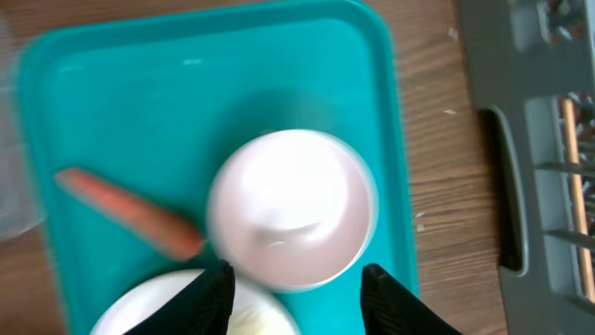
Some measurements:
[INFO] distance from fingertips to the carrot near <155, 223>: 18.8 centimeters
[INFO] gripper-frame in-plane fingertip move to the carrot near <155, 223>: 11.5 centimeters left, then 7.5 centimeters down
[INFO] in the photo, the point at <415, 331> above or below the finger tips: below
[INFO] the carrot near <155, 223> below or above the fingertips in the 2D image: above
